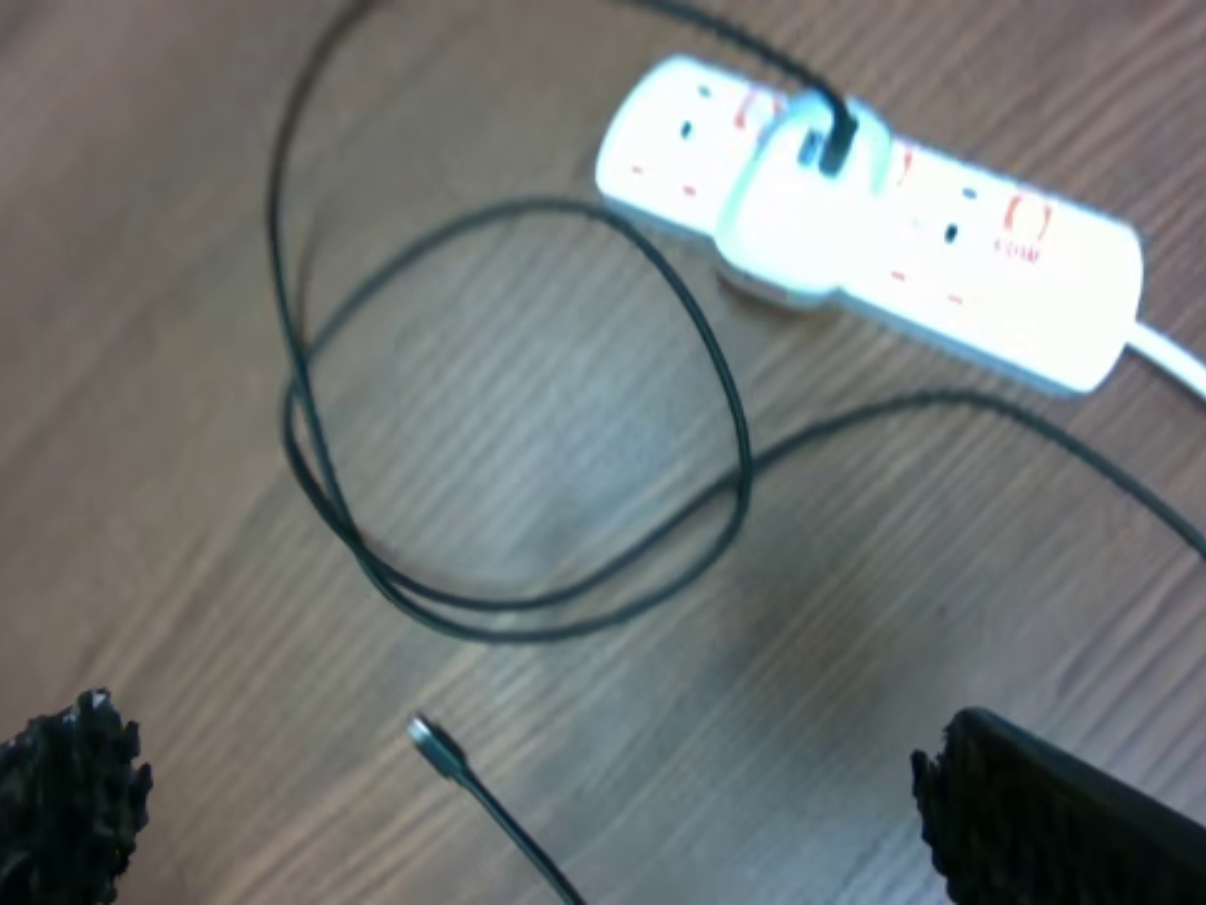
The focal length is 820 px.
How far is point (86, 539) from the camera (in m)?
0.371
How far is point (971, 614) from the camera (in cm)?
31.5
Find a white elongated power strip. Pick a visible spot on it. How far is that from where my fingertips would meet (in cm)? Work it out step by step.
Where the fingertips would meet: pixel (546, 749), depth ~ 9.5 cm
White elongated power strip: pixel (915, 237), depth ~ 29.9 cm
Ahead = object depth - fingertip depth = 29.9 - 9.5 = 20.4 cm
Right of the fingertips ~ 13.5 cm
Down from the fingertips ~ -11.3 cm
Total distance = sqrt(ahead**2 + right**2 + down**2) = sqrt(20.4**2 + 13.5**2 + (-11.3)**2) = 26.9 cm
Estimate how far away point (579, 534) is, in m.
0.338
